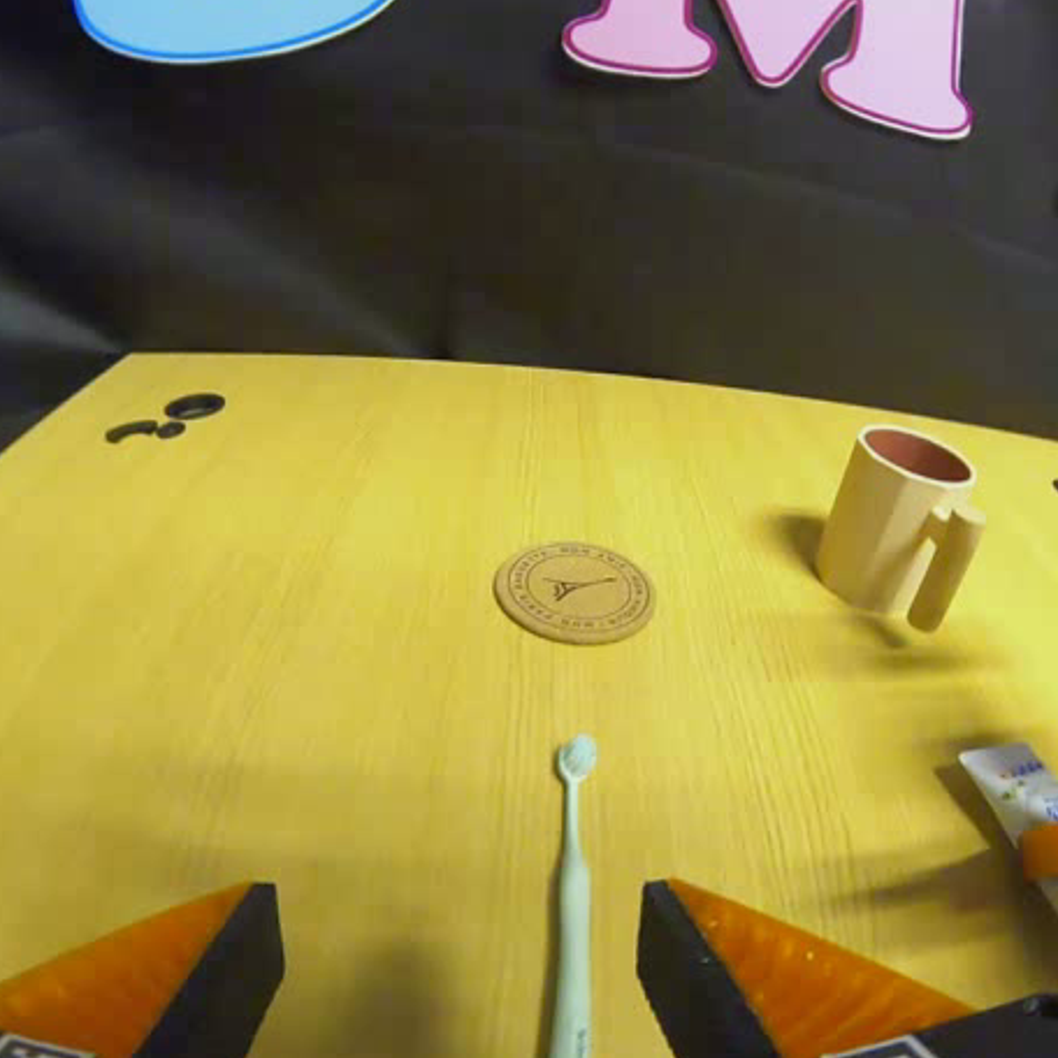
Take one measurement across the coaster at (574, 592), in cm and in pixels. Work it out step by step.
True span ≈ 8.9 cm
Opposite edges: (495, 593), (653, 593)
Span in the image = 653 − 495 = 158 px
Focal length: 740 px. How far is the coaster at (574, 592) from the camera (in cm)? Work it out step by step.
Distance from the camera = focal length × true span / span in the image = 740 × 8.9 / 158 = 41.7 cm
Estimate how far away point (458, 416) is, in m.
0.594
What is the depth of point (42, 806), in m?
0.262
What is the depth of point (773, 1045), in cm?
8.1
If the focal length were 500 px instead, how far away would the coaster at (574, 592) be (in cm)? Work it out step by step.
Distance from the camera = focal length × true span / span in the image = 500 × 8.9 / 158 = 28.2 cm
